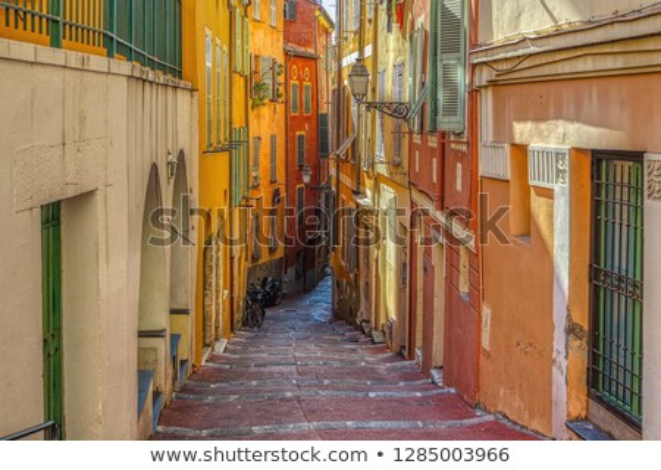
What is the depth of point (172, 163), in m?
12.125
